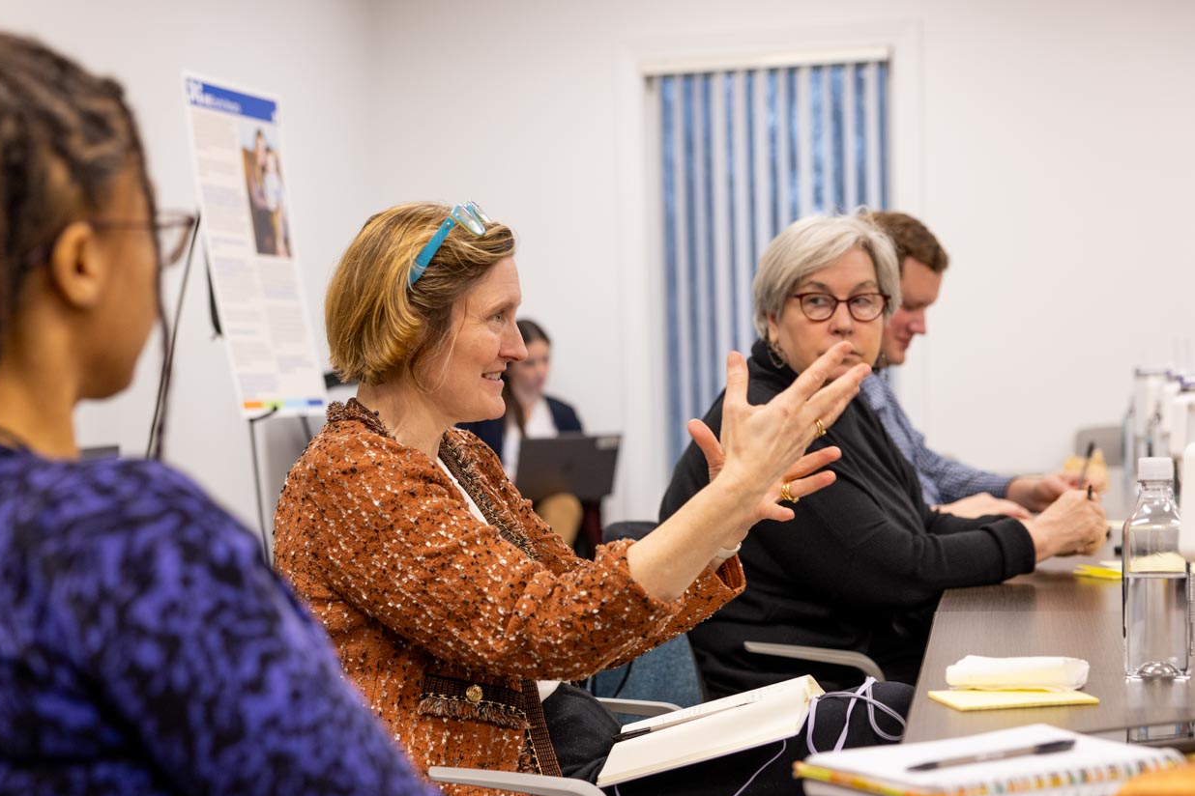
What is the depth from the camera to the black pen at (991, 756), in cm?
108.5
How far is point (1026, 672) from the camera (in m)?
1.482
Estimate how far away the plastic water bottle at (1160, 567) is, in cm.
160.6
